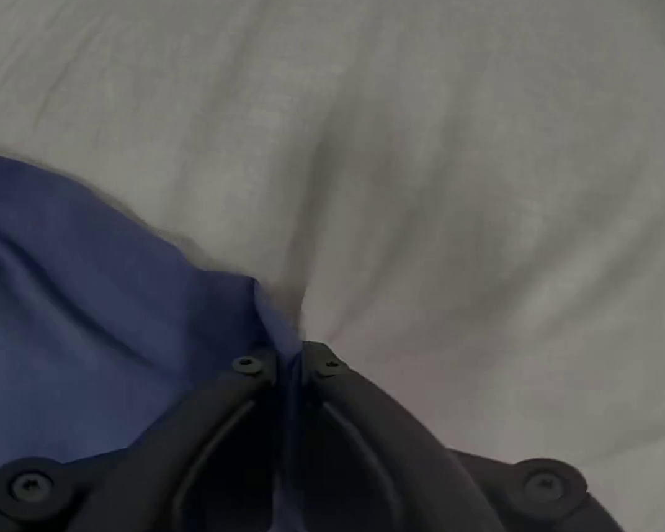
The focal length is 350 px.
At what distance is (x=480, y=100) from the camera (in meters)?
0.149

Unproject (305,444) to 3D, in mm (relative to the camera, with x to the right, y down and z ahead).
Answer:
(-6, 50, 92)

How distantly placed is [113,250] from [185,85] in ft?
0.246

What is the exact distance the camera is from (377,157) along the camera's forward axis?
0.130m

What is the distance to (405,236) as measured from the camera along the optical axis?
12.4 cm

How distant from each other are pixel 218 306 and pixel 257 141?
0.062m

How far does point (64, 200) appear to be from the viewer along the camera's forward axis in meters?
0.101

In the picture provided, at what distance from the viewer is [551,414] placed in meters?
0.117

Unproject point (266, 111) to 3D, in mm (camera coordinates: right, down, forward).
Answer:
(-26, -60, 128)

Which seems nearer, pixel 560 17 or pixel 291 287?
pixel 291 287

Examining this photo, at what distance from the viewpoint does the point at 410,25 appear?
0.157 metres

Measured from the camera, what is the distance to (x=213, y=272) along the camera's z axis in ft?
0.362

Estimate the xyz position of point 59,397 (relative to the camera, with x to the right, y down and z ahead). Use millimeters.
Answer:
(-90, 52, 94)

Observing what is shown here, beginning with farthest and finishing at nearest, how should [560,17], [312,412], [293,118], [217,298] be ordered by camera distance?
[560,17] > [293,118] > [217,298] > [312,412]

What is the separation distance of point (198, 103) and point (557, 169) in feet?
0.549

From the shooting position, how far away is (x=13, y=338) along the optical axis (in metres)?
0.092

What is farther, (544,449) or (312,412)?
(544,449)

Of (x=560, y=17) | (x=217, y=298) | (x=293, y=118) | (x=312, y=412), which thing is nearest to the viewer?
(x=312, y=412)

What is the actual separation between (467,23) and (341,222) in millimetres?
156

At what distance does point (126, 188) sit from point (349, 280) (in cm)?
8.6

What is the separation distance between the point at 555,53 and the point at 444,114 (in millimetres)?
129

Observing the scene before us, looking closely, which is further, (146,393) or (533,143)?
(533,143)

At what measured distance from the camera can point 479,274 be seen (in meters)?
0.126
